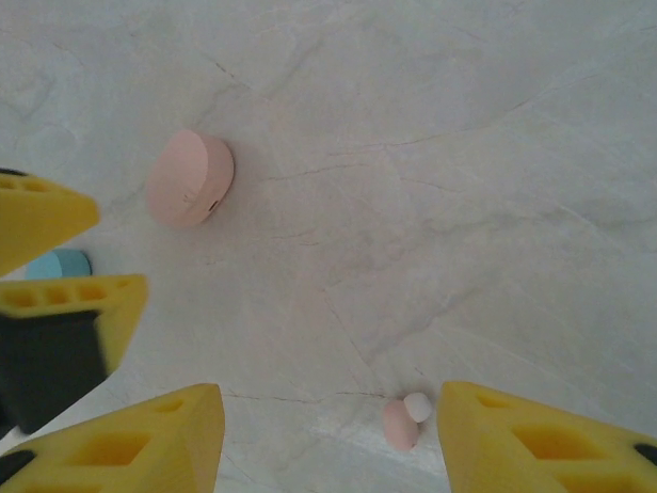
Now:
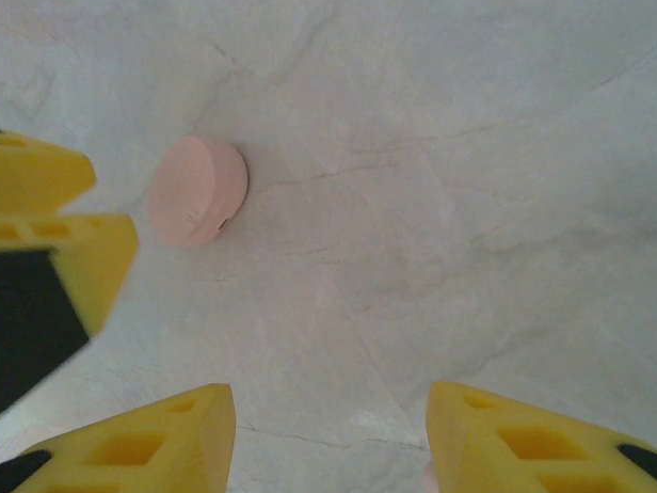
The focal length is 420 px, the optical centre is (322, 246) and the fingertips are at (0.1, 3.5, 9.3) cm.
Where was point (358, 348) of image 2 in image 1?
[331, 315]
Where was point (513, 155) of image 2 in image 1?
[453, 157]
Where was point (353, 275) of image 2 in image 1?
[328, 254]
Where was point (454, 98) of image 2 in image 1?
[411, 114]
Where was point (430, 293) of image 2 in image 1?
[390, 267]
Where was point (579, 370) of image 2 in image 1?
[499, 320]
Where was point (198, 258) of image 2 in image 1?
[191, 243]
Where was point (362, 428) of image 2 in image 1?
[332, 384]
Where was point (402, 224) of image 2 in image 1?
[369, 211]
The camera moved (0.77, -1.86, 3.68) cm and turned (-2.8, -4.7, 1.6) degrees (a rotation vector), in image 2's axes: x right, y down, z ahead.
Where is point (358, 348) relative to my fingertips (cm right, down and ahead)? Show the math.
In image 1: (331, 315)
Lens distortion: small
With the camera's turn undone = (331, 315) rotated by (2.8, 4.7, -1.6) degrees = (367, 294)
Shift in y = 294 - 348 = -54 px
Pixels from centre = 294 - 246 = 48 px
Depth = (focal length × move down - pixels from centre × move ahead) / shift = (420 × (-1.86) - 48 × 3.68) / (-54) = (-781.2 - 176.64) / (-54) = -957.84 / (-54) = 17.7 cm
Right of the camera = (x - centre x) × depth / focal length = (358 - 322) × 17.7 / 420 = 1.5 cm
Down from the camera = (y - centre y) × depth / focal length = (348 - 246) × 17.7 / 420 = 4.3 cm
From the fingertips = (right, down, depth) - fingertips = (1.5, 4.3, 17.7) - (0.1, 3.5, 9.3) = (1.4, 0.8, 8.4) cm
Would closing now pinch that exact spot? no
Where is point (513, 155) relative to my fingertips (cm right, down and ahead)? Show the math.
In image 1: (453, 157)
Lens distortion: small
With the camera's turn undone = (453, 157) rotated by (2.8, 4.7, -1.6) degrees = (491, 128)
Shift in y = 128 - 155 = -27 px
Pixels from centre = 128 - 246 = -118 px
Depth = (focal length × move down - pixels from centre × move ahead) / shift = (420 × (-1.86) - (-118) × 3.68) / (-27) = (-781.2 - (-434.24)) / (-27) = -346.96 / (-27) = 12.9 cm
Right of the camera = (x - centre x) × depth / focal length = (513 - 322) × 12.9 / 420 = 5.9 cm
Down from the camera = (y - centre y) × depth / focal length = (155 - 246) × 12.9 / 420 = -2.8 cm
From the fingertips = (right, down, depth) - fingertips = (5.9, -2.8, 12.9) - (0.1, 3.5, 9.3) = (5.8, -6.3, 3.6) cm
Would closing now pinch that exact spot? no
